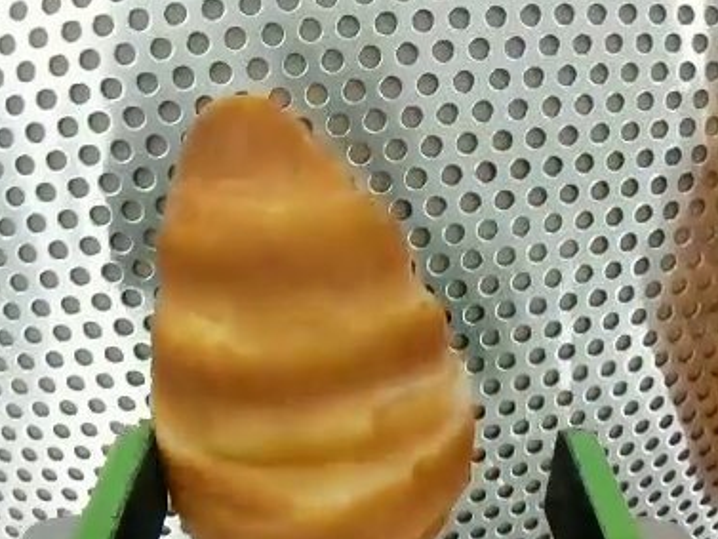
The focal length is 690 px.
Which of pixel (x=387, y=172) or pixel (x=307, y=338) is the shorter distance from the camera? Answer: Pixel (x=307, y=338).
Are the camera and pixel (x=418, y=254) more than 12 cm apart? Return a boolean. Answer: True
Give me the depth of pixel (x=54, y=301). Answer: 15.5 cm.
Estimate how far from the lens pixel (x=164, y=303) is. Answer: 12.8 cm.
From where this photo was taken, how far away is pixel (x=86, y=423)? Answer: 16.7 cm.
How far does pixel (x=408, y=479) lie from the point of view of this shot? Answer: 12.7 cm.
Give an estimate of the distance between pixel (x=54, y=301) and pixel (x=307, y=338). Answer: 7.3 cm.
